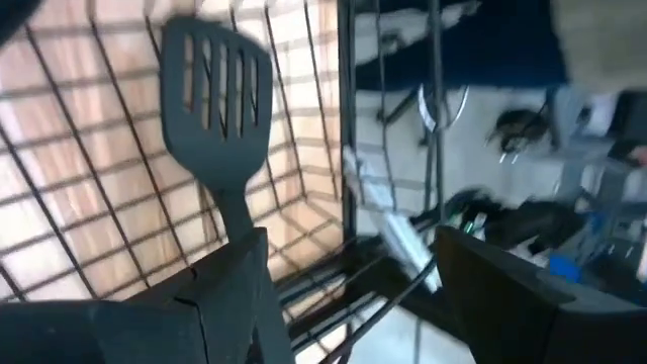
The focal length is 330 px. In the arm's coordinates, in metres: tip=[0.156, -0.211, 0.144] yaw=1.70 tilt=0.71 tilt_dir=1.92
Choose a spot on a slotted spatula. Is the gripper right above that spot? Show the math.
Slotted spatula: pixel (215, 92)
Spot straight below the gripper: (199, 179)
Gap right in the picture ≈ 0.018 m
Gap up in the picture ≈ 0.058 m
Picture right, in the arm's axes = (cos(yaw), sin(yaw)) = (cos(1.70), sin(1.70)) = (-0.129, 0.992)
Picture up, in the arm's axes = (-sin(yaw), cos(yaw)) = (-0.992, -0.129)
Move = gap right * picture right + gap up * picture up = 0.018 * (-0.129, 0.992) + 0.058 * (-0.992, -0.129) = (-0.060, 0.010) m
Goal = tip + move = (0.156, -0.211) + (-0.060, 0.010) = (0.096, -0.201) m
Distance to move = sqrt((-0.060)^2 + 0.010^2) = 0.061 m
Lined up (within 0.02 m)? 0.061 >= 0.02, so no
